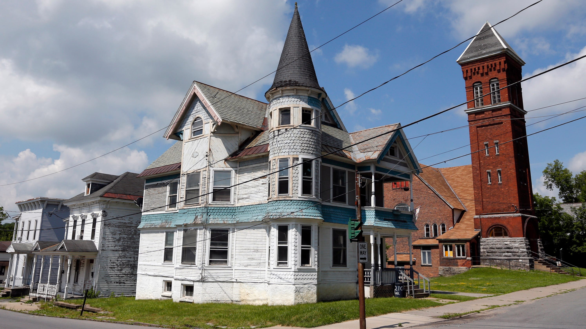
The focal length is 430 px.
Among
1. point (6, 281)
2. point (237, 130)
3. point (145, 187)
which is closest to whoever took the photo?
point (237, 130)

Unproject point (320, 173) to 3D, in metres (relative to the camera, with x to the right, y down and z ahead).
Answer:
(1.33, 0.45, 21.03)

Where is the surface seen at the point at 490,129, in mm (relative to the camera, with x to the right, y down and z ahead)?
(20030, -3577, 43906)

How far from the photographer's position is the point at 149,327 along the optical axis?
15867 millimetres

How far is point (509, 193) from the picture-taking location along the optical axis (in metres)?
41.5

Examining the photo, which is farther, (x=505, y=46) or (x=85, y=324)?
(x=505, y=46)

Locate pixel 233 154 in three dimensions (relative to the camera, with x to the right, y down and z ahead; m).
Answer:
(-3.21, -0.56, 23.31)

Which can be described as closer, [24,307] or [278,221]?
[278,221]

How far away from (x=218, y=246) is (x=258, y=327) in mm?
8092

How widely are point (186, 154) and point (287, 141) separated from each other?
7187mm

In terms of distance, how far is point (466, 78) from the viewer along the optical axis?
152 ft

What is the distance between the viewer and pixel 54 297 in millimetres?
28156

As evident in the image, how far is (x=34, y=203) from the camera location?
132ft

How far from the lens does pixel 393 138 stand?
2319cm

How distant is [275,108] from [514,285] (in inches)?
792

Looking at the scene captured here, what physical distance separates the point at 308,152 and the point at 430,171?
3242 cm

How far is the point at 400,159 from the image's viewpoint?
24547 millimetres

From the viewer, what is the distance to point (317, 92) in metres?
21.5

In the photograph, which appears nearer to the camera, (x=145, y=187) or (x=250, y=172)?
(x=250, y=172)

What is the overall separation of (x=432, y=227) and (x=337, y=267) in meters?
26.2

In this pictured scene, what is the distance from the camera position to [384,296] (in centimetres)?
2141

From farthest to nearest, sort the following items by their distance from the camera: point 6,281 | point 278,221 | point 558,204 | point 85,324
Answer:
point 558,204 > point 6,281 > point 278,221 > point 85,324

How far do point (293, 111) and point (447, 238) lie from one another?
26584mm
